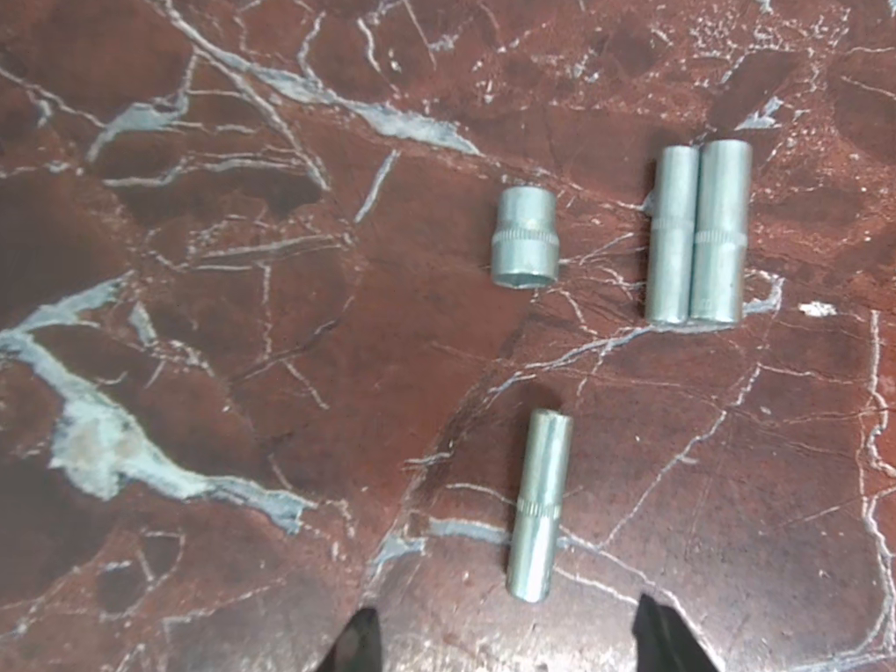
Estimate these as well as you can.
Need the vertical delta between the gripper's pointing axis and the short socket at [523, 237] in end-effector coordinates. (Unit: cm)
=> up 3.2
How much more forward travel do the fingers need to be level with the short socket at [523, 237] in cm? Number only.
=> 8.0
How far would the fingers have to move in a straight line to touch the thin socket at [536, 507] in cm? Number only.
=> 6.0
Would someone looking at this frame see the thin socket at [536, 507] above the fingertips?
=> yes
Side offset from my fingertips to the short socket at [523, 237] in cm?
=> right 0.3
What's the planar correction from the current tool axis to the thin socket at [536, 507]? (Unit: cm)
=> right 0.7 / down 2.8
